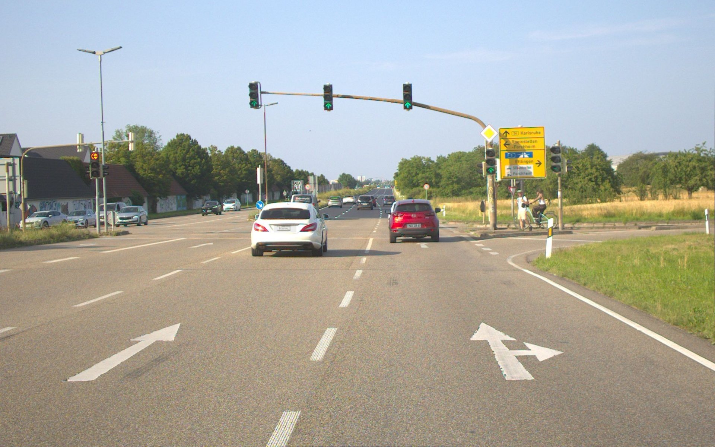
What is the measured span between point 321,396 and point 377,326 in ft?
16.6

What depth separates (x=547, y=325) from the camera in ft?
49.0

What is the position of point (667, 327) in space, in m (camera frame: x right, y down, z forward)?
(3.57, 1.23, 14.59)

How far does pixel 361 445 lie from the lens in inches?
306

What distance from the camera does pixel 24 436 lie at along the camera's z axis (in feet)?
26.9

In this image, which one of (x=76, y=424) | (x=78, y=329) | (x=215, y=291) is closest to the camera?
(x=76, y=424)

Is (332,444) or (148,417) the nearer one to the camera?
(332,444)

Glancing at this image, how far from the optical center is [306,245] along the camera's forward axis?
32.2m

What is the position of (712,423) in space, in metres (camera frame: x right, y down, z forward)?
(2.38, 1.36, 8.52)

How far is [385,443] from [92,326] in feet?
25.6

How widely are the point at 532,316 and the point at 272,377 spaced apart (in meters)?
6.09

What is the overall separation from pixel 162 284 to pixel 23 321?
6.57 m

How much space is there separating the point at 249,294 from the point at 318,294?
3.51 ft

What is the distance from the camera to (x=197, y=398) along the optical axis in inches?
381

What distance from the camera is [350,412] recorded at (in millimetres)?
8915

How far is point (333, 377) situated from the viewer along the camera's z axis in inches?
420

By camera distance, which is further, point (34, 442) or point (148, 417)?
point (148, 417)

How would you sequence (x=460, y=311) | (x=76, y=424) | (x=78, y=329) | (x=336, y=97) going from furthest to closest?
(x=336, y=97), (x=460, y=311), (x=78, y=329), (x=76, y=424)

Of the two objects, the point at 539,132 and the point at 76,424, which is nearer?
the point at 76,424

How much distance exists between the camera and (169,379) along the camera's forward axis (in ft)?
35.0

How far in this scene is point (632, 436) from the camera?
8.13m

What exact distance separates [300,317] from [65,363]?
4646mm

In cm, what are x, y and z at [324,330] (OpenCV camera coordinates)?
(-35, 125, 1432)
